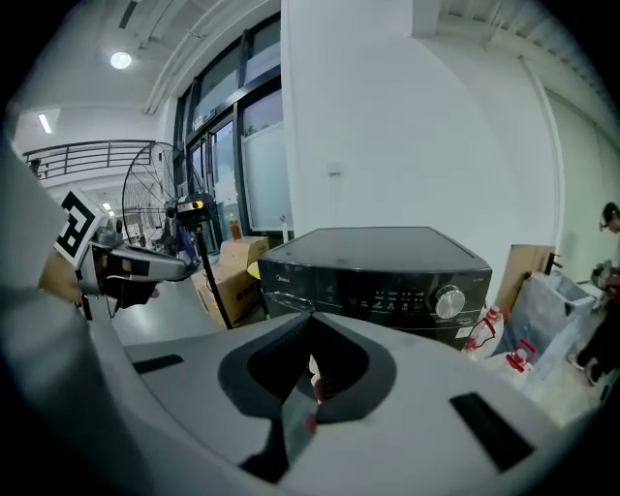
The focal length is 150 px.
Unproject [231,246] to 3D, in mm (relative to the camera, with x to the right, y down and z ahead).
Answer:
(-885, 55, 1464)

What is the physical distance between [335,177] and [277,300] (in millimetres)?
882

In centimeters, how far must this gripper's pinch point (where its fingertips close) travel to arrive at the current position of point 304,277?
23.4

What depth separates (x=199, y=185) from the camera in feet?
7.547

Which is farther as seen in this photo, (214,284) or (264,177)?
(264,177)

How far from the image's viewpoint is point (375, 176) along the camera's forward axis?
86.1 centimetres

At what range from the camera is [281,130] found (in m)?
1.397

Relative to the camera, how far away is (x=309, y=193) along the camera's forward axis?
3.552ft

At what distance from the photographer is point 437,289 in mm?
217

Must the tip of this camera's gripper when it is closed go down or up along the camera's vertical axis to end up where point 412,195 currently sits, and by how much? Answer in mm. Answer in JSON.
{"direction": "up", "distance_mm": 344}

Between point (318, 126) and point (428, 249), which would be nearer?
point (428, 249)

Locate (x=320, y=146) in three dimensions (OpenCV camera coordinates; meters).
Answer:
(0.056, -0.691, 0.954)

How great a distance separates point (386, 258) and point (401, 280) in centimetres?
7.9

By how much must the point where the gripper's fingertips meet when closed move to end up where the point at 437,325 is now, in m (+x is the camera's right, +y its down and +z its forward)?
(0.269, 0.124, 0.118)

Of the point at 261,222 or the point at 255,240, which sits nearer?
the point at 255,240

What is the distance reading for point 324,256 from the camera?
37.7 cm

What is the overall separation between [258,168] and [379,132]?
144.0 cm

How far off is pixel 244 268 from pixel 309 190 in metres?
0.923

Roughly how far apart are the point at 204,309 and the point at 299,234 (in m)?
1.321

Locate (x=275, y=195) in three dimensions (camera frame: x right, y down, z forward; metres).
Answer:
(-0.433, -0.544, 1.639)

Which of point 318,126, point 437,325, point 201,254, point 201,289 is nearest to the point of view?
point 437,325

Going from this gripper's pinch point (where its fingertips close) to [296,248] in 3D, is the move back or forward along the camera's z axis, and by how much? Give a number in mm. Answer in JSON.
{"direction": "forward", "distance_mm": 367}

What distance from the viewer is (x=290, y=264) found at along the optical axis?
0.354m

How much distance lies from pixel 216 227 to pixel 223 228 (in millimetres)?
146

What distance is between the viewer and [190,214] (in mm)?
642

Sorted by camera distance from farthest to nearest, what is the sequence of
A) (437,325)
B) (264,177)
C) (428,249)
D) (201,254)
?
(264,177) → (201,254) → (428,249) → (437,325)

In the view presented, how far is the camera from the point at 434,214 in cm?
75.9
